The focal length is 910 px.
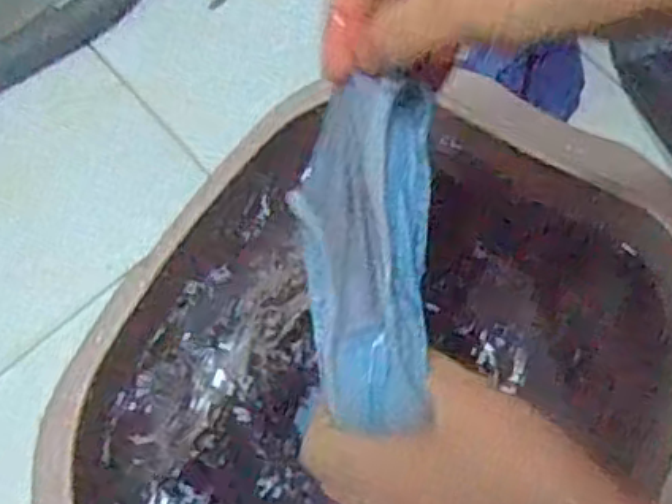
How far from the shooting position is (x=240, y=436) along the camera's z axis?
1.725 ft

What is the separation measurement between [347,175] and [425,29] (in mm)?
80

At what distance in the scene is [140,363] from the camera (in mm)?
537

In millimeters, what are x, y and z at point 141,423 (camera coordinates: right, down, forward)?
(-110, 98, 526)

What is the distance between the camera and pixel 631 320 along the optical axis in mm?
515

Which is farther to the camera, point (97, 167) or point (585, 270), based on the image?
point (97, 167)

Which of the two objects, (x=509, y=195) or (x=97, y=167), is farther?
(x=97, y=167)

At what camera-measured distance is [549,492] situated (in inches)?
12.45

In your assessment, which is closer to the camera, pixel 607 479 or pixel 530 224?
pixel 607 479

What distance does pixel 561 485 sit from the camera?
1.034ft

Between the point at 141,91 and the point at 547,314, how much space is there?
0.403 metres

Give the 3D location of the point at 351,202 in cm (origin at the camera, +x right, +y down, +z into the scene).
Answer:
(0.6, -2.0, 36.7)

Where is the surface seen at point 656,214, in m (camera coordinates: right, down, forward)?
(0.182, -0.021, 0.511)

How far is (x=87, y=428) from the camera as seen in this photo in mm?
521

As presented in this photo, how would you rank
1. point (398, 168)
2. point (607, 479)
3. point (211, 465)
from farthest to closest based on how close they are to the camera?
1. point (211, 465)
2. point (398, 168)
3. point (607, 479)

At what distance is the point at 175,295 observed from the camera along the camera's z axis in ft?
1.792

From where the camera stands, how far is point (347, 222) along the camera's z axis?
1.210 feet

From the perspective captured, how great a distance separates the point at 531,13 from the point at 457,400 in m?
0.141

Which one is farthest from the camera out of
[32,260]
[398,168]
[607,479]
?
[32,260]

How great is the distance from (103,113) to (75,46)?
2.73 inches

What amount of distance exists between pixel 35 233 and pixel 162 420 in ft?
0.878

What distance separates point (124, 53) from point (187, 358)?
0.340 m

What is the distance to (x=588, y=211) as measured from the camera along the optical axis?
20.55 inches
